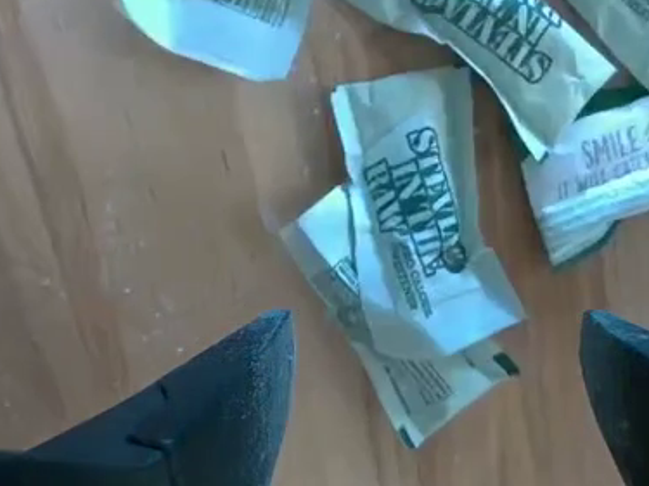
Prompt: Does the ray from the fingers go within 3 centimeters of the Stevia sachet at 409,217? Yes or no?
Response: Yes.

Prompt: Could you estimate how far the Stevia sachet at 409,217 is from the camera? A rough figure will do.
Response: 12 centimeters.

